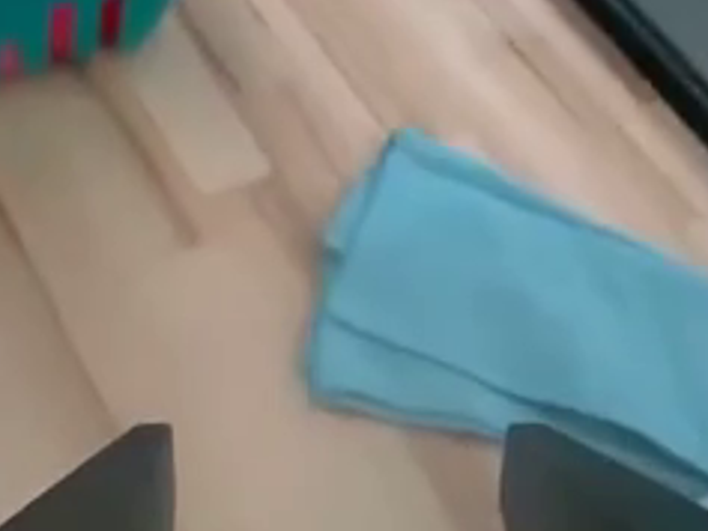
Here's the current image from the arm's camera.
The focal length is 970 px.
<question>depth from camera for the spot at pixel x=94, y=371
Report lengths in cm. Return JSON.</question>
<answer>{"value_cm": 42.0}</answer>
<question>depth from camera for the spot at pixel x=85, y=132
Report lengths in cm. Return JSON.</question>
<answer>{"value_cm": 48.6}</answer>
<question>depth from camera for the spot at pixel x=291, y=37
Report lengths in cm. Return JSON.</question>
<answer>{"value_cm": 55.9}</answer>
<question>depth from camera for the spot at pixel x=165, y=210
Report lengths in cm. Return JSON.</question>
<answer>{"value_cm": 47.4}</answer>
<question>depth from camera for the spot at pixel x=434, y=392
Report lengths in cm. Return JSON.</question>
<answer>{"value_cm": 45.2}</answer>
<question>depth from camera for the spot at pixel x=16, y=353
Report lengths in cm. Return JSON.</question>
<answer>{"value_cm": 41.5}</answer>
